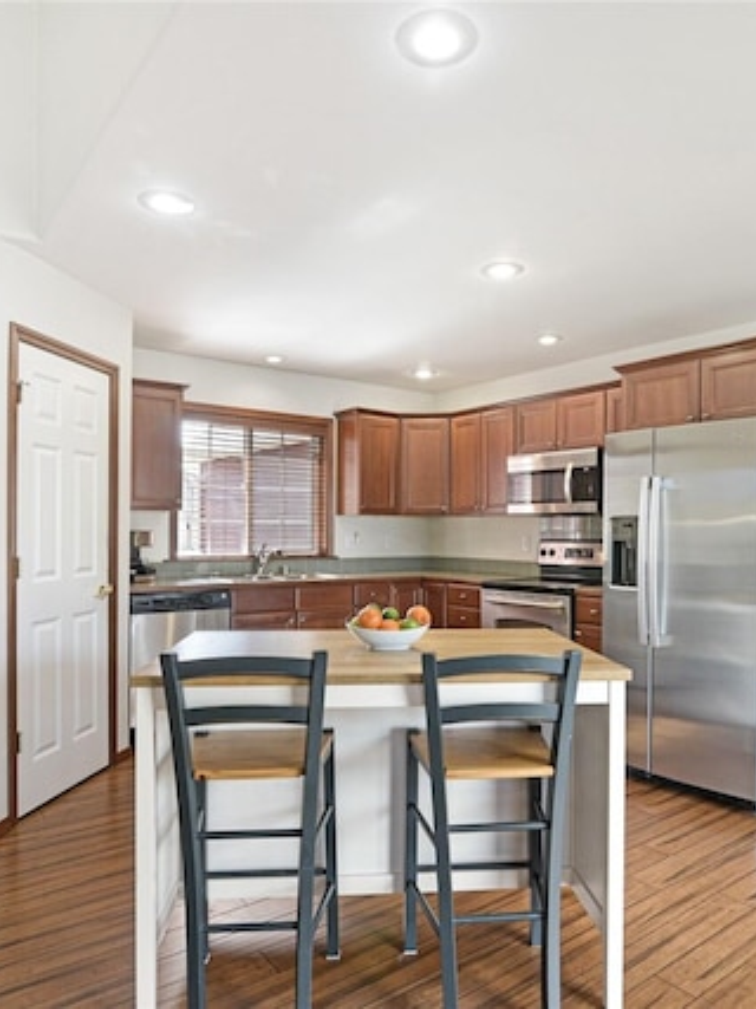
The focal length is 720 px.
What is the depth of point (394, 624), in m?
2.28
